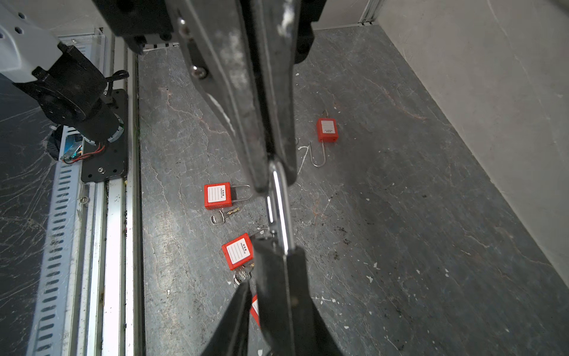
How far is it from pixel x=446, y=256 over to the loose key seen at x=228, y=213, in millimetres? around 401 mm
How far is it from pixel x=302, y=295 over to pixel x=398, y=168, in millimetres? around 450 mm
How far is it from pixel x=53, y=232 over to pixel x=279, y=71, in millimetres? around 449 mm
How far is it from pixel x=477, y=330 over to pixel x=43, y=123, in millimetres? around 848 mm
